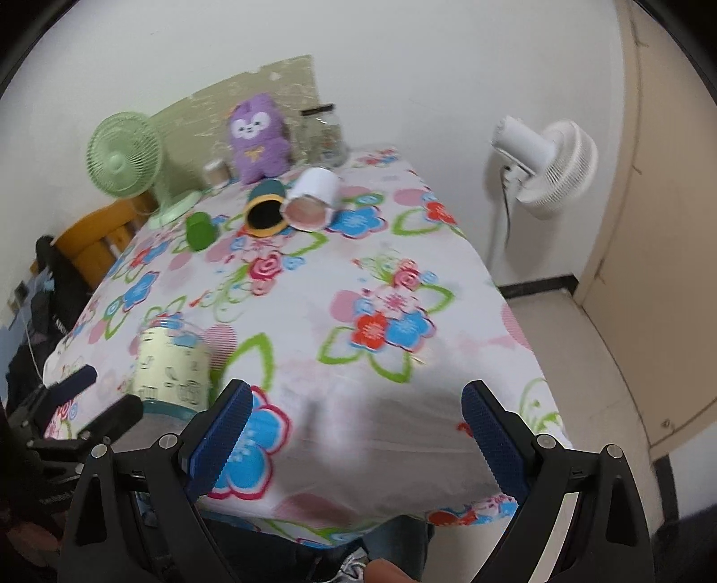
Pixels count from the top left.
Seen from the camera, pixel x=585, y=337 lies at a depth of 89.9 centimetres.
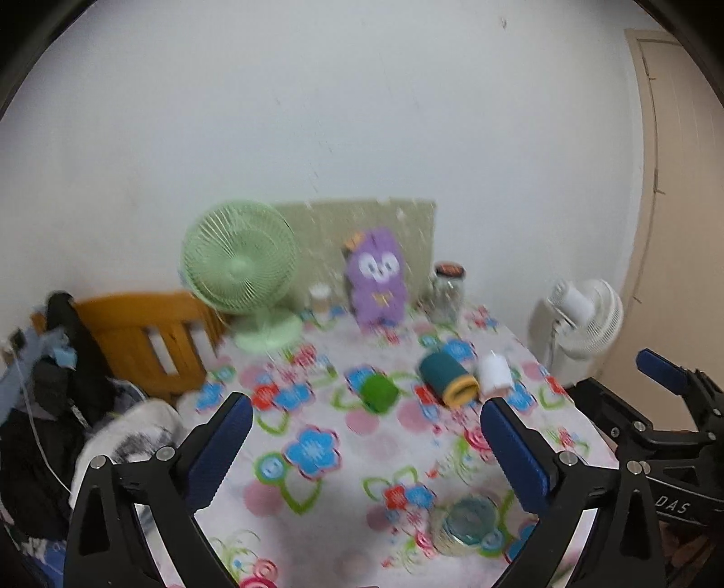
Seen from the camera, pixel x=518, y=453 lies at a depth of 7.4 centimetres.
